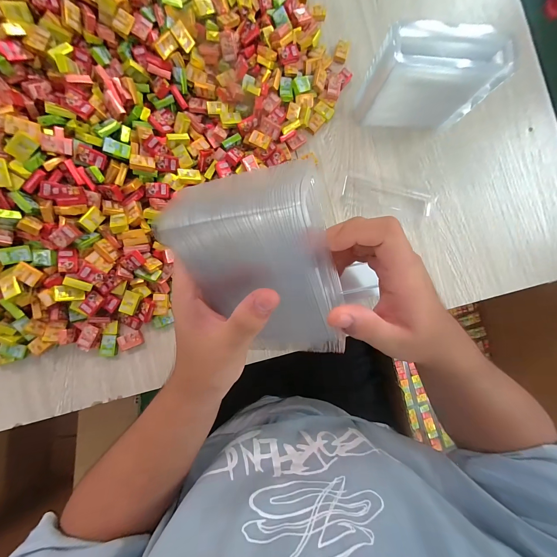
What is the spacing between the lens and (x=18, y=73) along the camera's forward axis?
0.891ft

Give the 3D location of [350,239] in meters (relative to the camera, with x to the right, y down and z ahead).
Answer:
(0.048, -0.026, 0.170)

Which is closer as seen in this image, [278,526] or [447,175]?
[278,526]

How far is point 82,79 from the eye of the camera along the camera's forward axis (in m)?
0.286

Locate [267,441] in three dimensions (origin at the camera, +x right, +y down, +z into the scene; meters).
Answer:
(-0.013, 0.193, 0.305)

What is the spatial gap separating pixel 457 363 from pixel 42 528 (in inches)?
16.53

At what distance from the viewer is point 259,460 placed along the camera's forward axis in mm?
281

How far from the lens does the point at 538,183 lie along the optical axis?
0.400 m

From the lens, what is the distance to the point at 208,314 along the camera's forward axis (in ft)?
0.612

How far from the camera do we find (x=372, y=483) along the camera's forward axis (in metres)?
0.238

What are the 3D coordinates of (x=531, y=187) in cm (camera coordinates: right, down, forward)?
(38.9, -14.1, 39.7)

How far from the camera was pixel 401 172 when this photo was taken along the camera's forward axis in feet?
1.210

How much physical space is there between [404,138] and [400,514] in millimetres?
437

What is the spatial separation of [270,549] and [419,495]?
0.439 feet

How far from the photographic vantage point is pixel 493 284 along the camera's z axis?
0.373 meters

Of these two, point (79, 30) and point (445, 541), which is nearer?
point (445, 541)

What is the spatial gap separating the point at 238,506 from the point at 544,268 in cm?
50.8

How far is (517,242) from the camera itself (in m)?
0.384

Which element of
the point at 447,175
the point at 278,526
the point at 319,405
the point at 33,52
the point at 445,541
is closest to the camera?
the point at 445,541

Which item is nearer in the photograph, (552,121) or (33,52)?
(33,52)

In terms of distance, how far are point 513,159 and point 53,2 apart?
2.068 feet

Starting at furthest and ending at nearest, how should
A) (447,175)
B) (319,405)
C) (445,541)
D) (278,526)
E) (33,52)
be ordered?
1. (319,405)
2. (447,175)
3. (33,52)
4. (278,526)
5. (445,541)

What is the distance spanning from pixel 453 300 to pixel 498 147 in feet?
0.834
